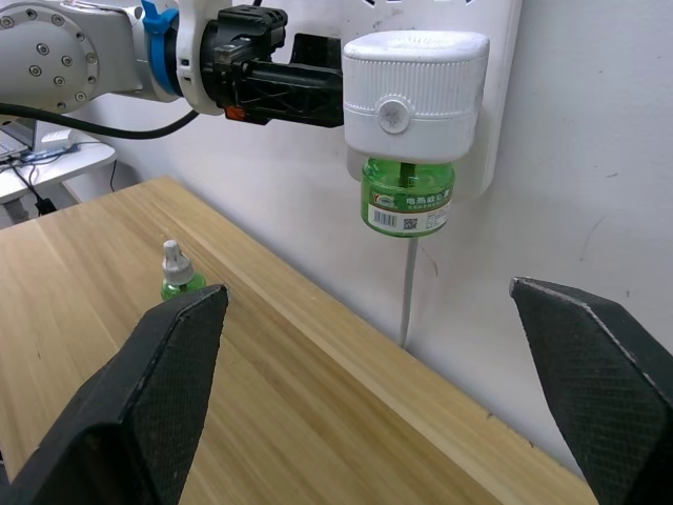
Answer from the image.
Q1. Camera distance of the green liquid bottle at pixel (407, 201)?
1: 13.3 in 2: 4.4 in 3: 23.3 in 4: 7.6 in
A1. 4

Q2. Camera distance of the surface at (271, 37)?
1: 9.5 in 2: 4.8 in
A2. 1

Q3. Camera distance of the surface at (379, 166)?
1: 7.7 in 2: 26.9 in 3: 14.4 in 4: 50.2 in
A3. 1

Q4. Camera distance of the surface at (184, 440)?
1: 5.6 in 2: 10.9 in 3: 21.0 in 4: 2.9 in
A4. 4

